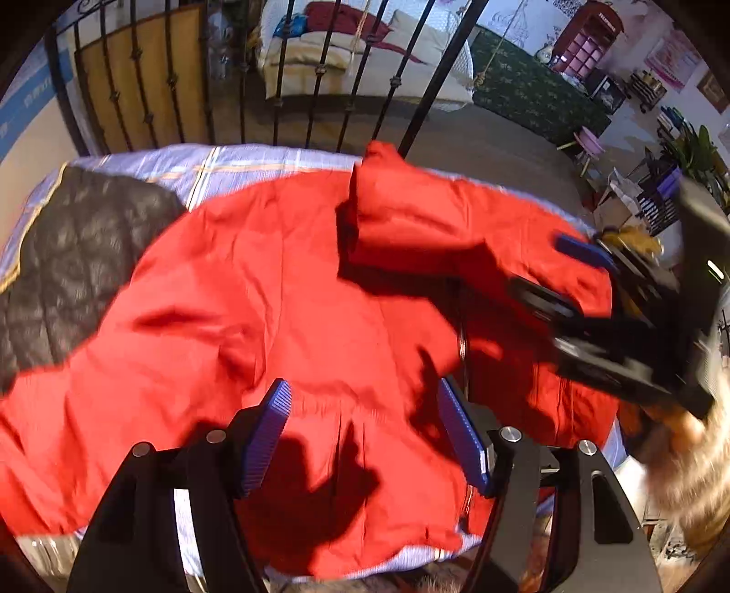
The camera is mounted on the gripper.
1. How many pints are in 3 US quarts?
6 US pints
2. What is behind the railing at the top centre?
A sofa with cushions
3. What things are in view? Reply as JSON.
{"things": ["red jacket", "dark quilted item", "checked cloth", "metal railing", "sofa", "cushions", "plant", "grippers"]}
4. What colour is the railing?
The railing is black.
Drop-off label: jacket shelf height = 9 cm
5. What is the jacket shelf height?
9 cm
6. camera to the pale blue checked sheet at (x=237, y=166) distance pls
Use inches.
15.4 inches.
